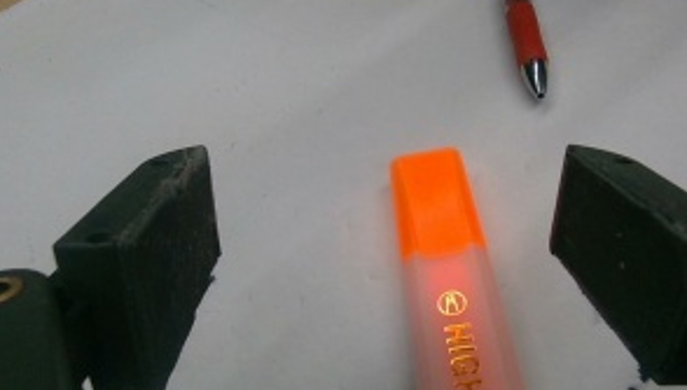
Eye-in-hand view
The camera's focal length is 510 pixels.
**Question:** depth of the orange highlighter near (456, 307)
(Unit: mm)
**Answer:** Depth: 124 millimetres.

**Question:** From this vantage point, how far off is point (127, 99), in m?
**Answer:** Roughly 0.246 metres.

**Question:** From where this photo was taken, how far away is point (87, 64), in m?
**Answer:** About 0.279 metres from the camera.

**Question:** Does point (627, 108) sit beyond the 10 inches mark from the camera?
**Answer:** Nope.

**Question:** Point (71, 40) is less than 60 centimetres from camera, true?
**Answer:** Yep.

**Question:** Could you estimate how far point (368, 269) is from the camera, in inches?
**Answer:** Somewhere near 6.1 inches.

